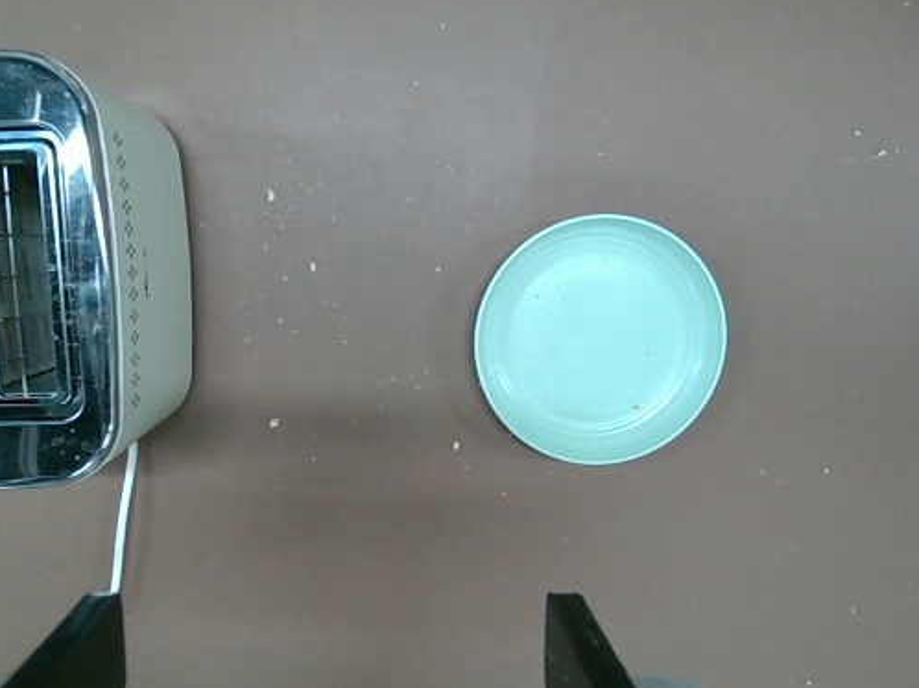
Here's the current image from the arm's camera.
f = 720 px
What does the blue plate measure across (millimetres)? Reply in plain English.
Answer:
Around 196 mm across.
